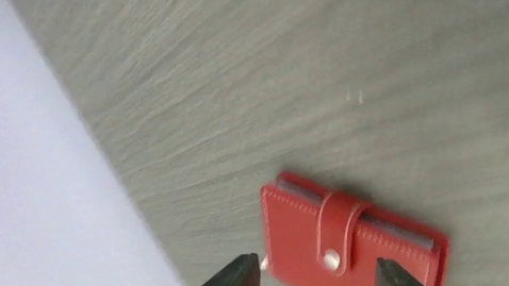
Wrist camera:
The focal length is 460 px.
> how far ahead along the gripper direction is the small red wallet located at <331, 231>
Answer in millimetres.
56mm.
